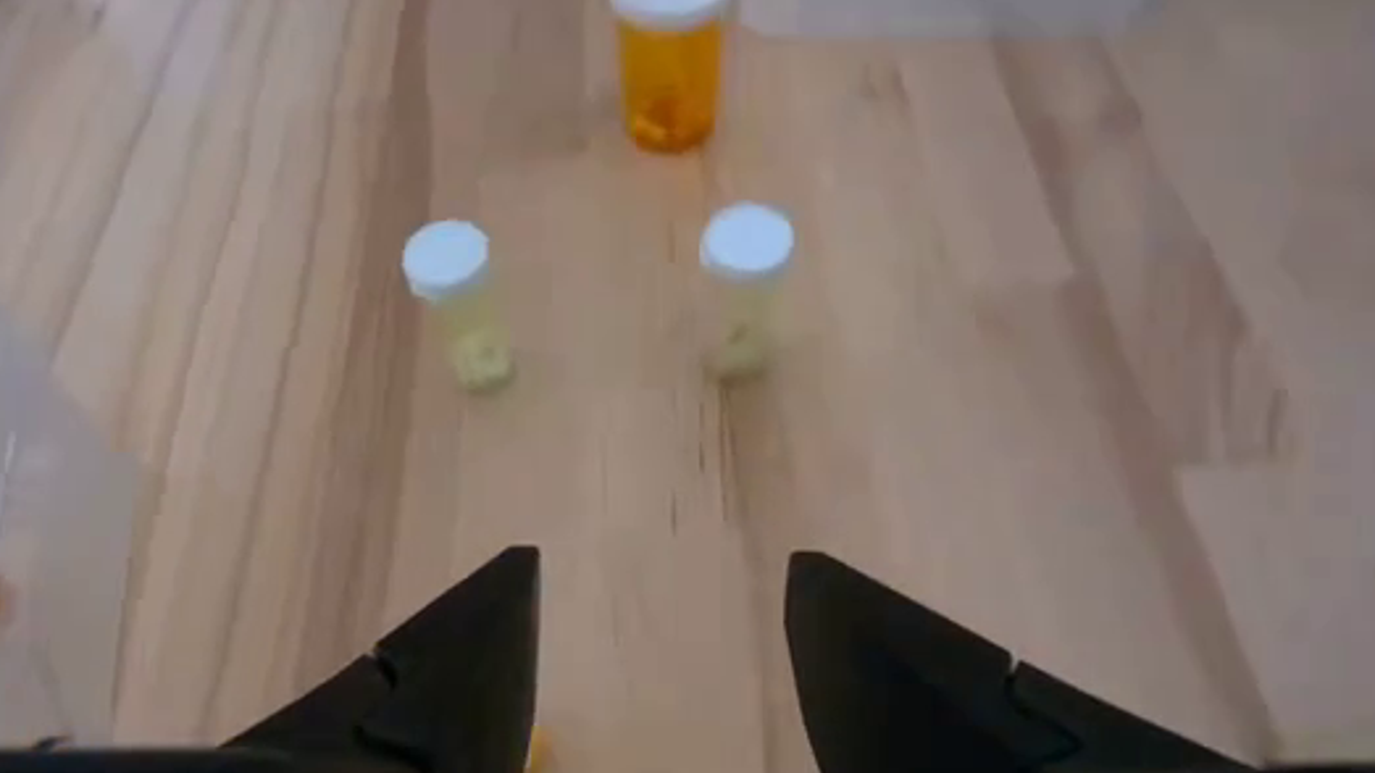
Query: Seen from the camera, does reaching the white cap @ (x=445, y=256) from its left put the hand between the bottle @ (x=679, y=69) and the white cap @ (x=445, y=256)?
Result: no
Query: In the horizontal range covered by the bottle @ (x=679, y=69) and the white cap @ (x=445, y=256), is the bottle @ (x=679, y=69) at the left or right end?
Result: right
